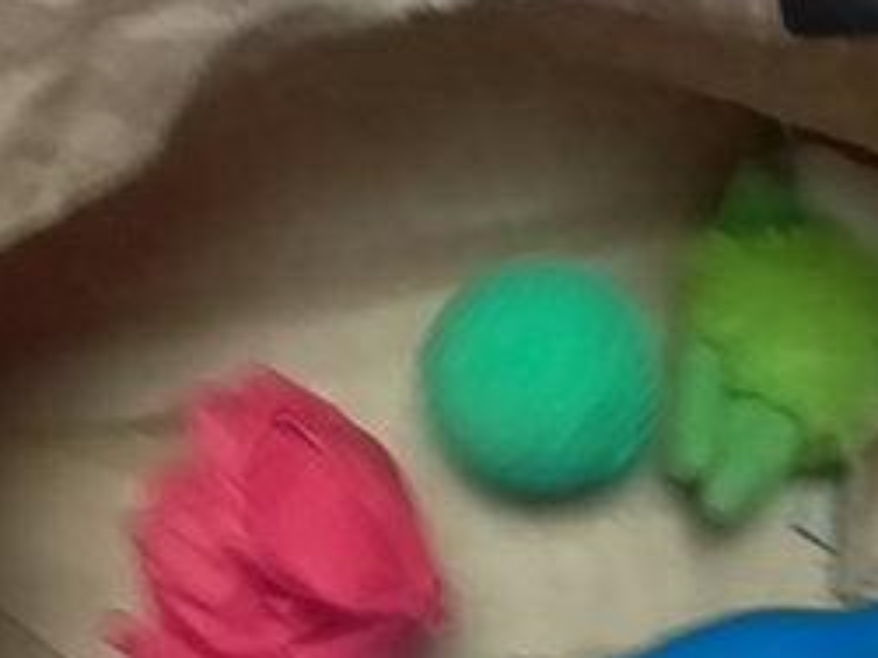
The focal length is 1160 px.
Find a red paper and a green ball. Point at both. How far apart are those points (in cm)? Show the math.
Red paper: pixel (278, 540), depth ≈ 17.3 cm
Green ball: pixel (540, 383), depth ≈ 18.7 cm
Difference in the image plane ≈ 4.8 cm
Depth difference = 18.7 − 17.3 = 1.4 cm
Distance = √(difference in the image plane² + depth difference²) = √(4.8² + 1.4²) = 5.0 cm
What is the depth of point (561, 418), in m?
0.19
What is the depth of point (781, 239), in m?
0.18
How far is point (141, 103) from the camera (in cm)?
14.7
